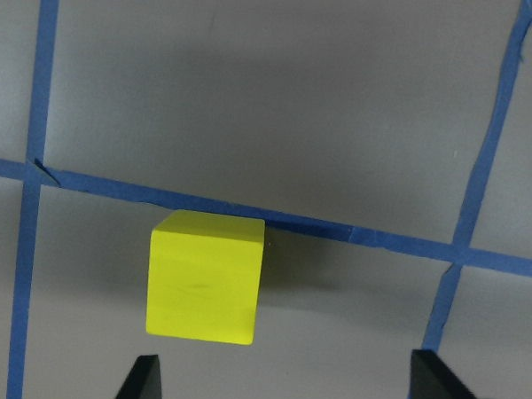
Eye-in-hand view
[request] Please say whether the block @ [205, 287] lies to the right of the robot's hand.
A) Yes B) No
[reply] B)
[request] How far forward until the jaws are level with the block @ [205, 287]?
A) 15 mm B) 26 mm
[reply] B)
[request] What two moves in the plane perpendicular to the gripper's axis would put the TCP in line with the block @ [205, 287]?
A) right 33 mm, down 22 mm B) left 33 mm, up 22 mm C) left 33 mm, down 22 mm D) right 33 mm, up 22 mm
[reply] B)
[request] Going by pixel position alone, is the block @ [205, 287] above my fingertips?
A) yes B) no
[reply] A)
